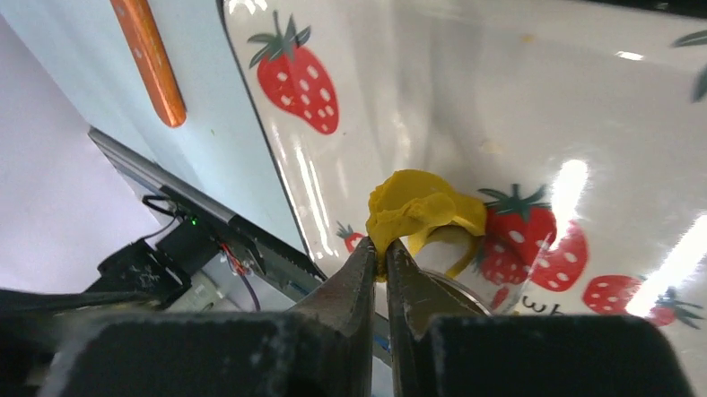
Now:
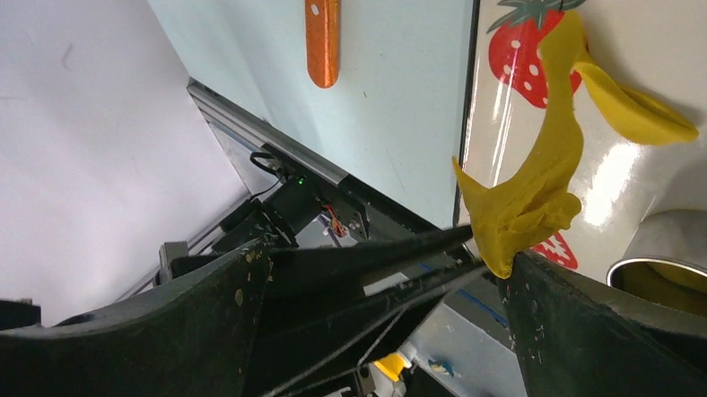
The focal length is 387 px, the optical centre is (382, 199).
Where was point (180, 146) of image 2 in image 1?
[85, 194]
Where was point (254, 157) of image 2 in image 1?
[147, 199]
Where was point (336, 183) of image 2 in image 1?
[227, 221]
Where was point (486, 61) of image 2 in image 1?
[262, 94]
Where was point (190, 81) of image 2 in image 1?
[90, 128]
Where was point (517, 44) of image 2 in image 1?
[284, 76]
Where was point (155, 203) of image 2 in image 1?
[59, 255]
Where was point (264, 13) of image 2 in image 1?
[116, 58]
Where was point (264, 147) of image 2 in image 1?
[161, 189]
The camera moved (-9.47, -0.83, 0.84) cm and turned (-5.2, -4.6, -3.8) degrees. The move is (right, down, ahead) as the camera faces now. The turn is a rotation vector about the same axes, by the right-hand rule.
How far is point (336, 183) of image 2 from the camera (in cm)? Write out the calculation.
Same point in image 1: (227, 221)
Lens distortion: small
Without the rotation = (227, 221) rotated by (5.2, 4.6, 3.8) degrees = (262, 177)
Disparity in x = 262 − 336 = -74 px
Pixels from centre = 262 − 382 = -120 px
Depth = (focal length × move right − pixels from centre × move ahead) / disparity = (387 × (-9.47) − (-120) × 0.84) / (-74) = (-3664.89 − (-100.8)) / (-74) = -3564.09 / (-74) = 48.2 cm
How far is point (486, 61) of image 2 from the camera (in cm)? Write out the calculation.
Same point in image 1: (262, 94)
Lens distortion: small
Without the rotation = (262, 94) rotated by (5.2, 4.6, 3.8) degrees = (301, 51)
Disparity in x = 301 − 486 = -185 px
Pixels from centre = 301 − 382 = -81 px
Depth = (focal length × move right − pixels from centre × move ahead) / disparity = (387 × (-9.47) − (-81) × 0.84) / (-185) = (-3664.89 − (-68.04)) / (-185) = -3596.85 / (-185) = 19.4 cm
